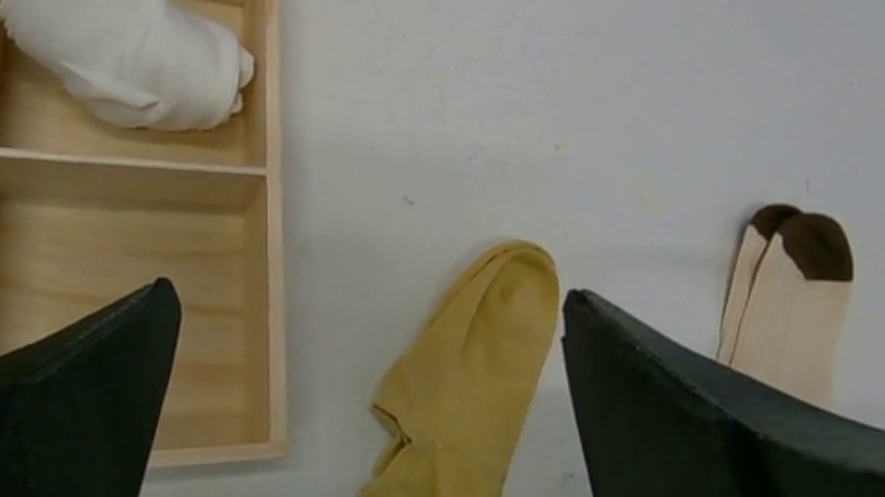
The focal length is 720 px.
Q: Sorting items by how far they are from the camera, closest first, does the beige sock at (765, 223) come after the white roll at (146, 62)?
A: yes
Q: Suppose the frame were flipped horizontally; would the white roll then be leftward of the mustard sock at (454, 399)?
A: no
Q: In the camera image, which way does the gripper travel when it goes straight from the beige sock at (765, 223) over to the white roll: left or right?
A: left
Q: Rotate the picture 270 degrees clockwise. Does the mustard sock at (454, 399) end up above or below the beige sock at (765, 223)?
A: below
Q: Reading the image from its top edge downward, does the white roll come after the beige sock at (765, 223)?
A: no
